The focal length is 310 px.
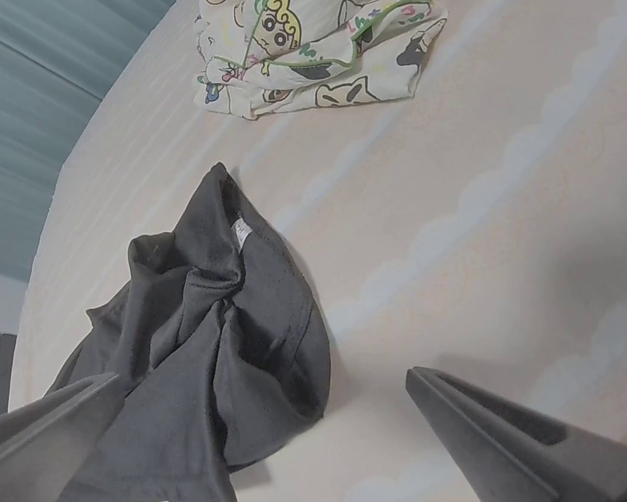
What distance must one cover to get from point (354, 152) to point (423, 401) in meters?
0.135

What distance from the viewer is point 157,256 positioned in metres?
0.213

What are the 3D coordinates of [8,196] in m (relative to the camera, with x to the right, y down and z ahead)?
(-1.821, -0.298, 1.293)

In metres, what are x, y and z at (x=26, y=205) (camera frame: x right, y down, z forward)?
(-1.761, -0.253, 1.398)

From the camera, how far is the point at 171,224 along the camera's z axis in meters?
0.274

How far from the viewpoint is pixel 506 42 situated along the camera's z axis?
0.137 m

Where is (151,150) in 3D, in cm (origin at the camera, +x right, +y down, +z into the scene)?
(-22.4, -13.9, 37.8)

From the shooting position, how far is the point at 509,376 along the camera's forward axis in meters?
0.104

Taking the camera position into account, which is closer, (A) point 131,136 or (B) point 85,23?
(A) point 131,136

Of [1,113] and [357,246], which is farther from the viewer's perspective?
[1,113]

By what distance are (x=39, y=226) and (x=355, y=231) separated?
89.46 inches

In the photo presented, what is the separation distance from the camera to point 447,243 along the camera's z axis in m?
0.132

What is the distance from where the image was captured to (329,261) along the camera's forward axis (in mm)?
164

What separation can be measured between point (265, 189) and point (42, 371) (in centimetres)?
53.6

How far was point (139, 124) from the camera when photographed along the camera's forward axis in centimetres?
46.6

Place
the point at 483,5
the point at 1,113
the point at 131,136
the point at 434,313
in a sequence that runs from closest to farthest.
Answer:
the point at 434,313, the point at 483,5, the point at 131,136, the point at 1,113

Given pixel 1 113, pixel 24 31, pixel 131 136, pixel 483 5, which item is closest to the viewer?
pixel 483 5

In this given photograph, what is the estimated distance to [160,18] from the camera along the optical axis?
1.110 metres

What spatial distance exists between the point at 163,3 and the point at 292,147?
5.010 ft

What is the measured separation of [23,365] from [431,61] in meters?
0.878

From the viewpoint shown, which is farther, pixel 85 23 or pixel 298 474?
pixel 85 23

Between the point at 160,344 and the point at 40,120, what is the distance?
1767mm

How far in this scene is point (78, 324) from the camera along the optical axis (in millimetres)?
345
